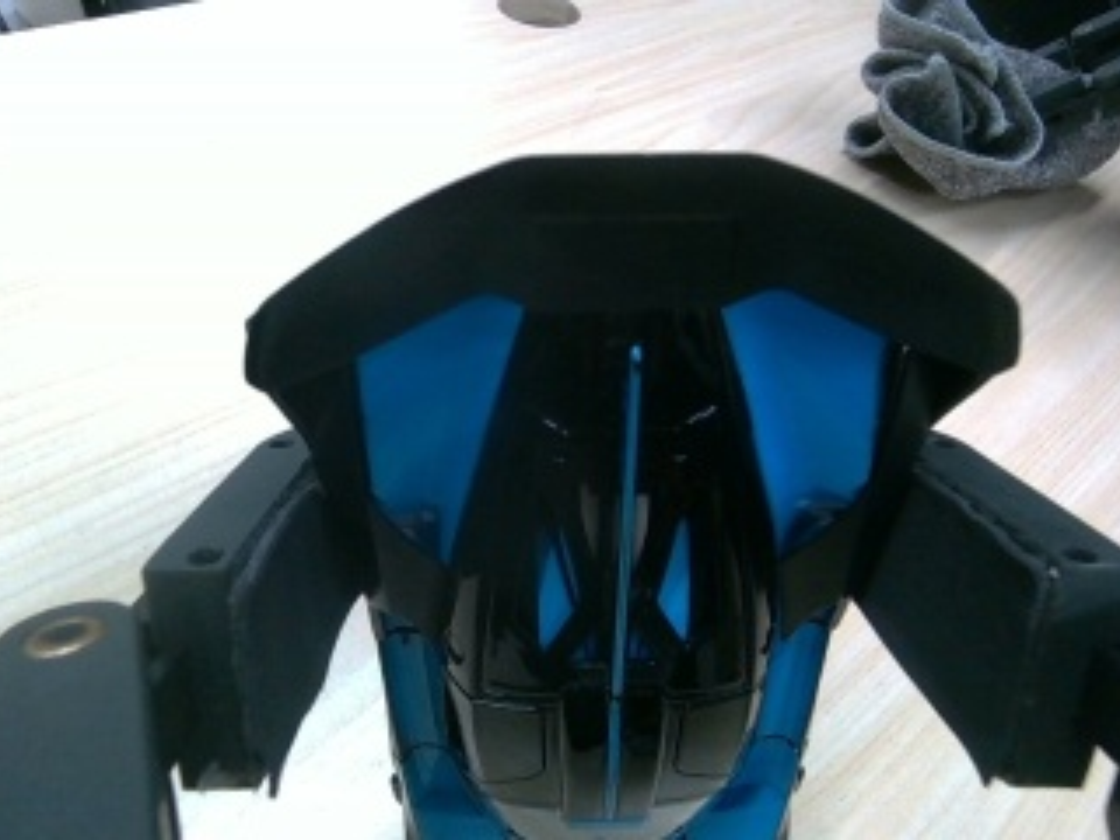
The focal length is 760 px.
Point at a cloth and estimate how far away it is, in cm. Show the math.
Pixel: (953, 120)
Endpoints: (867, 61), (1105, 163)
Apparent size = sqrt((1105 - 867)^2 + (163 - 61)^2) = 259 px
Physical size ≈ 11.9 cm
Depth = focal length * physical size / apparent size = 760 * 11.9 / 259 = 34.9 cm
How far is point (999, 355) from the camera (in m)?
0.069
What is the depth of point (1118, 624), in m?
0.064
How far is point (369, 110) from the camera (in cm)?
35.4
